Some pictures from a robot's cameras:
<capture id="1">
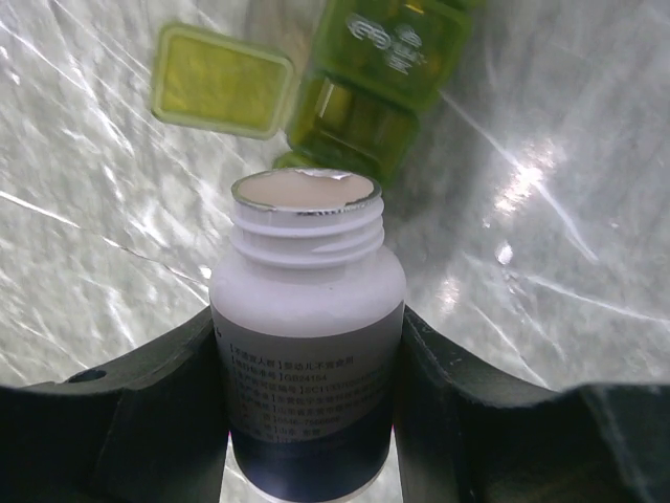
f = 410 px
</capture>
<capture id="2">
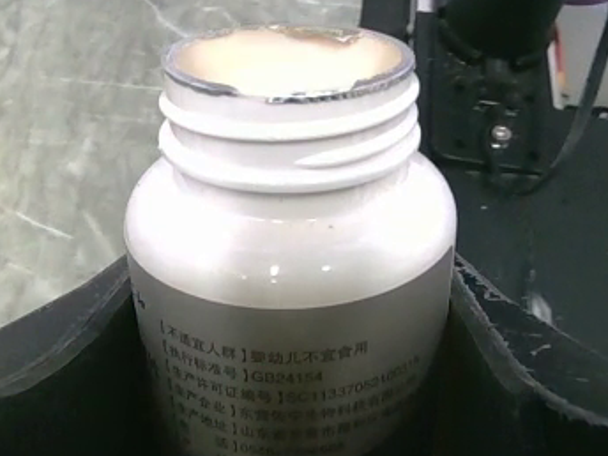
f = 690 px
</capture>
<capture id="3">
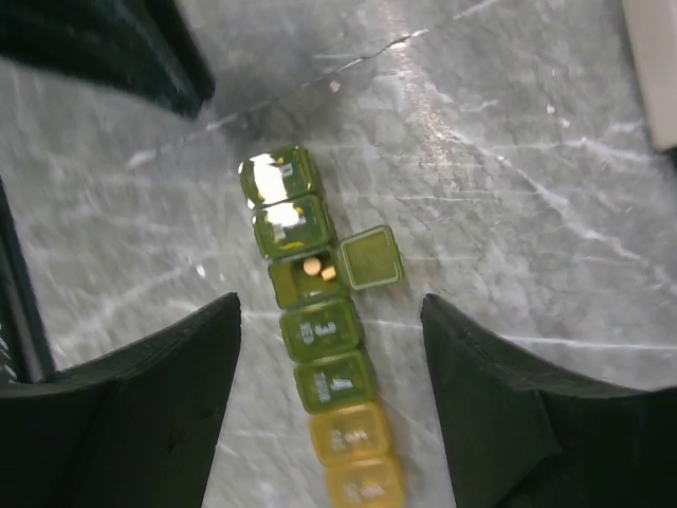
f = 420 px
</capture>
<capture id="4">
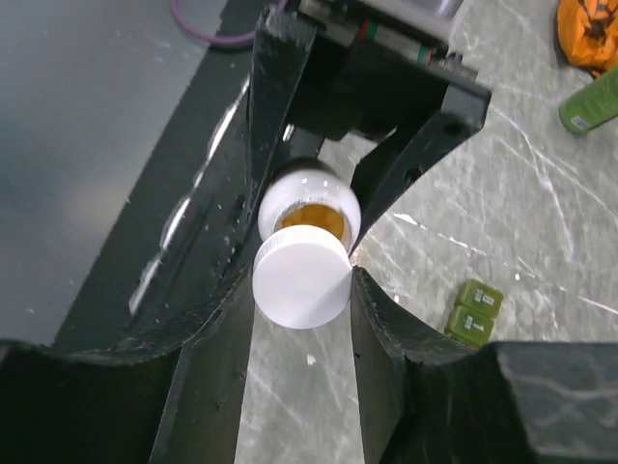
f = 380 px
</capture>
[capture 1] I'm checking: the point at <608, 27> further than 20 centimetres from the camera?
no
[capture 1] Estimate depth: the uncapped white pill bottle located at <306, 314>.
Maybe 8.5 centimetres.
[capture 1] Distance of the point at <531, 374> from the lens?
18.9 centimetres.
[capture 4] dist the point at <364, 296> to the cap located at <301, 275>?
The distance is about 3.7 centimetres.
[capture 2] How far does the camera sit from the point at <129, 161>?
It's 35.1 centimetres away.
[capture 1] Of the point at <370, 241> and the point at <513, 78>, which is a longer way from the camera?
The point at <513, 78> is the farther one.
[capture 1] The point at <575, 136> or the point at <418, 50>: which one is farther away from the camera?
It's the point at <575, 136>.
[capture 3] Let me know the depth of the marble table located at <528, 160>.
I'd estimate 22.4 centimetres.
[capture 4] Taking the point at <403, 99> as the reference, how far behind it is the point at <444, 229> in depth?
I'd say 24.5 centimetres.
